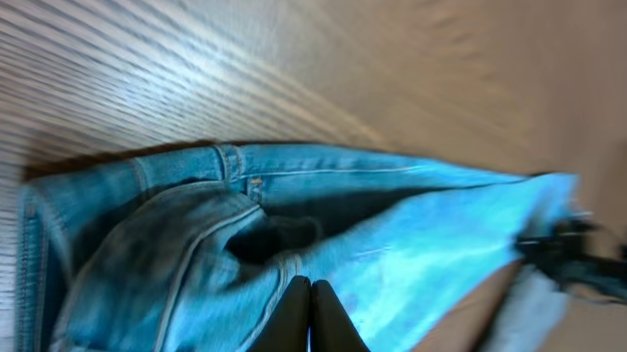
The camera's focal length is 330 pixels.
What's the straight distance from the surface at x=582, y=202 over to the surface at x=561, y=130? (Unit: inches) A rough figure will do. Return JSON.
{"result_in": 18}
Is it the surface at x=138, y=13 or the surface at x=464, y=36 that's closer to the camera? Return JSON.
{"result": "surface at x=138, y=13"}
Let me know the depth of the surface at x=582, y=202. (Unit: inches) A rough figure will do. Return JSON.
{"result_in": 35}
